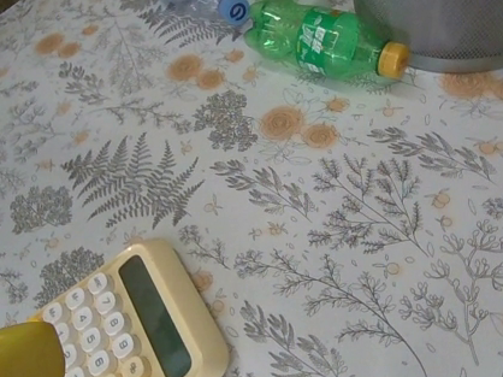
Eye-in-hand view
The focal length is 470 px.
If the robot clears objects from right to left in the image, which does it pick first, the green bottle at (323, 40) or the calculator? the green bottle
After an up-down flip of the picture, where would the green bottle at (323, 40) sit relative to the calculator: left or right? right
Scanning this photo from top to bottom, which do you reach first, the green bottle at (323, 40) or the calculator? the green bottle
